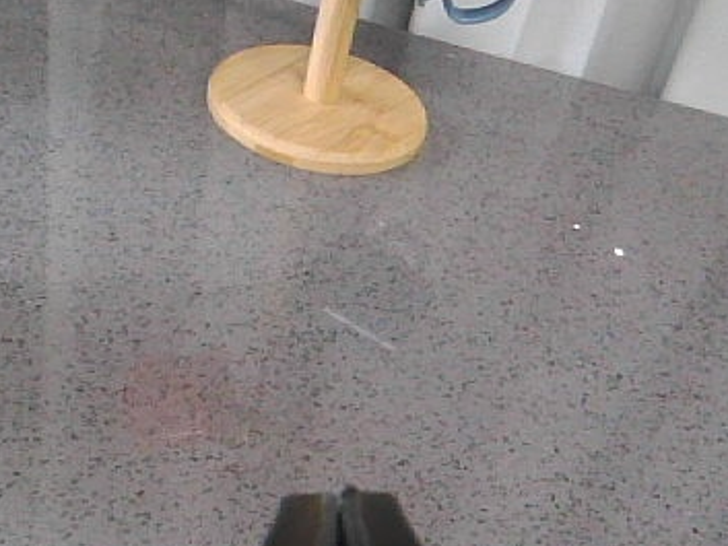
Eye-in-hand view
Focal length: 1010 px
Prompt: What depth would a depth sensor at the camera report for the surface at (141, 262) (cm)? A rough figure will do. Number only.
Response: 46

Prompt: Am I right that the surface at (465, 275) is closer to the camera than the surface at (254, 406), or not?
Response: no

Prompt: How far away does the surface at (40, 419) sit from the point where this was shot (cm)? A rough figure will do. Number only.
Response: 38

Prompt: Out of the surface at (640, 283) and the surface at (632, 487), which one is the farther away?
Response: surface at (640, 283)

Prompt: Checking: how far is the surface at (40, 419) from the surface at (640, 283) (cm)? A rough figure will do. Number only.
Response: 32

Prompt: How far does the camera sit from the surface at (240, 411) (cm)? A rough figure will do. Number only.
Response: 41

